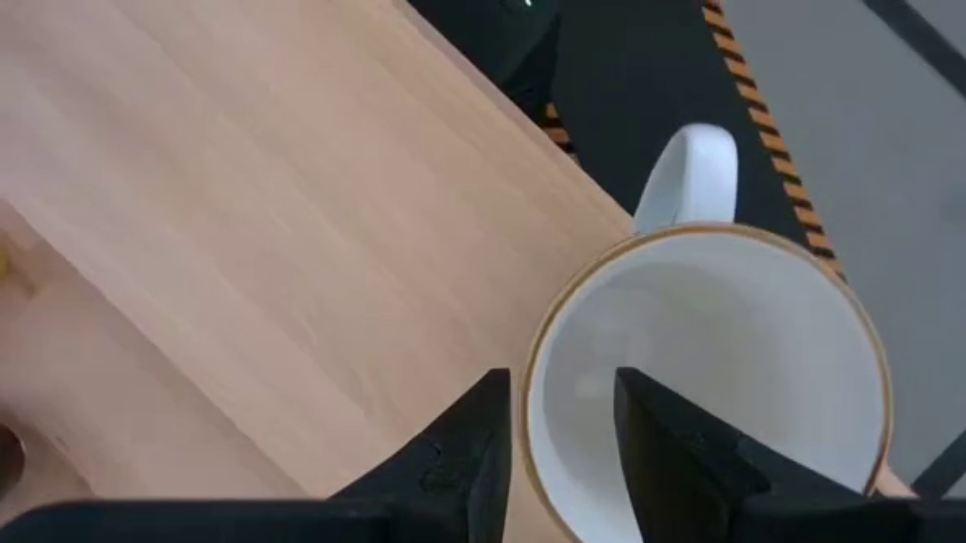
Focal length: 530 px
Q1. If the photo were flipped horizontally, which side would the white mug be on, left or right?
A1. Left.

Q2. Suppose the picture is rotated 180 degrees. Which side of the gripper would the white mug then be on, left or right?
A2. Left.

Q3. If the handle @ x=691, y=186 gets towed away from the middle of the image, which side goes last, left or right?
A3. Left.

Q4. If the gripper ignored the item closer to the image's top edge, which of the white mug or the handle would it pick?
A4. The white mug.

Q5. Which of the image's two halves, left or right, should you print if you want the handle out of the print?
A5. Left.

